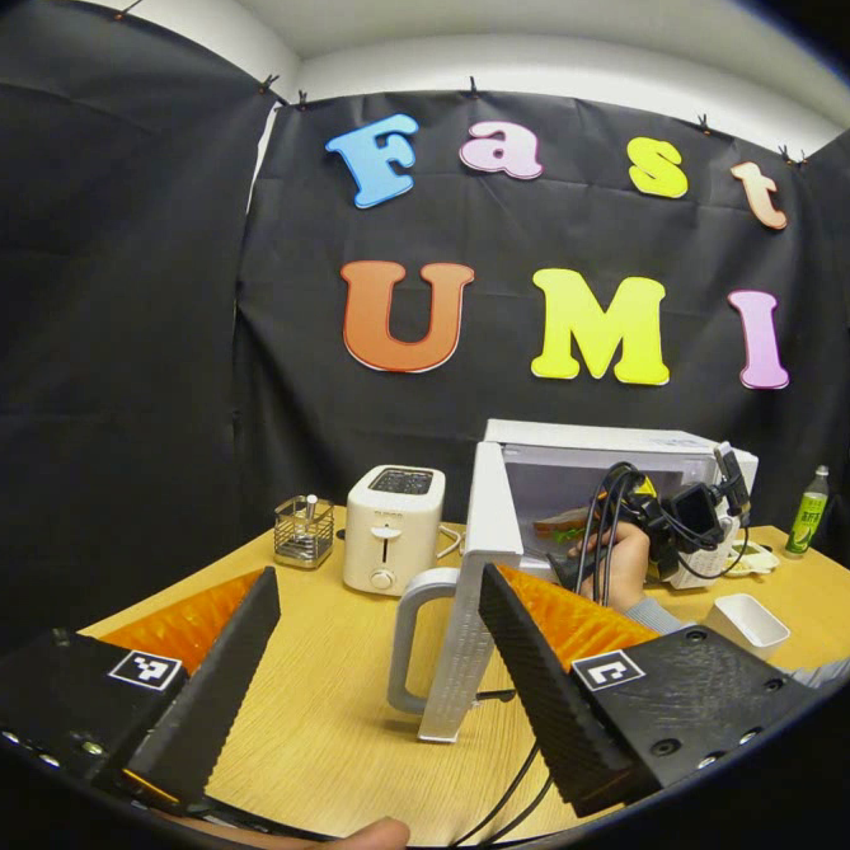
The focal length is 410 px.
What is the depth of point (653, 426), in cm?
78.5
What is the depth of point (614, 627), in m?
0.09
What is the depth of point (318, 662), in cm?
33.2
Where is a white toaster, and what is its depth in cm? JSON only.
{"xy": [391, 505], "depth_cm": 47.2}
